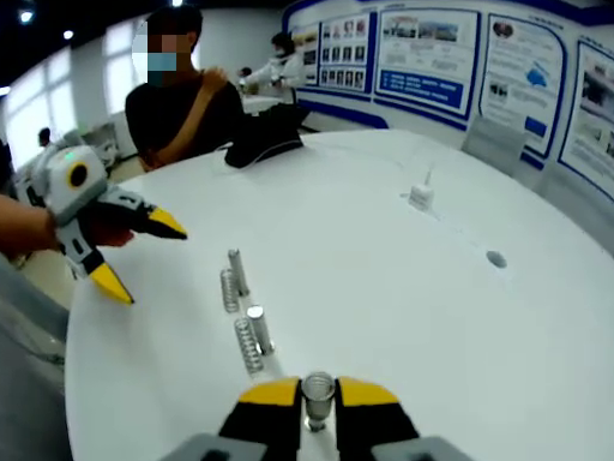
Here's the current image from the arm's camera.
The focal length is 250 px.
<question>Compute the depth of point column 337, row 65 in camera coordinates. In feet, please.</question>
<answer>9.1</answer>
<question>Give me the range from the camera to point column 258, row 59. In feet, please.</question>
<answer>11.9</answer>
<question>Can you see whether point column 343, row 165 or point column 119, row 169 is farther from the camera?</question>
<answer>point column 119, row 169</answer>
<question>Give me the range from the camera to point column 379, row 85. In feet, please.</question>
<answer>7.7</answer>
